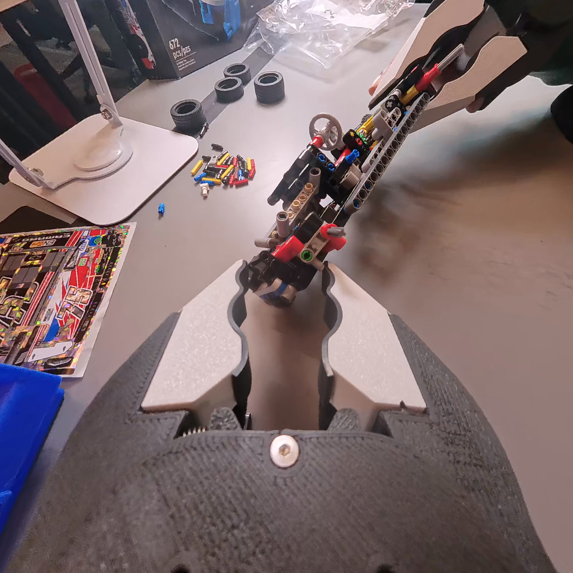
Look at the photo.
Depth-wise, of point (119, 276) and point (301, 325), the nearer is point (301, 325).
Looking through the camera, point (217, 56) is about 43.4 centimetres away.
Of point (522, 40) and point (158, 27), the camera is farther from point (158, 27).
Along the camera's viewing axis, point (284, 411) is 16.8 centimetres out.
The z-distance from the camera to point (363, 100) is 33.7 centimetres.
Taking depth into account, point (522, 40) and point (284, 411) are 32.7 centimetres apart.
